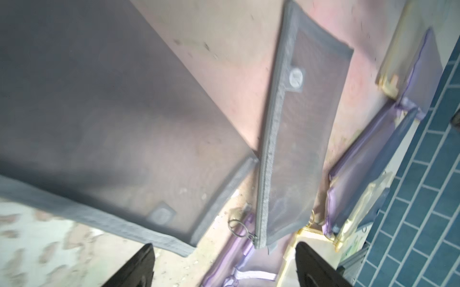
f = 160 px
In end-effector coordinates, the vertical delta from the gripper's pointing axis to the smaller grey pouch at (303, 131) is 0.02 meters up.
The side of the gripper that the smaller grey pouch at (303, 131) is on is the right.
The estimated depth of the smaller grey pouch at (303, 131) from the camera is 0.20 meters.
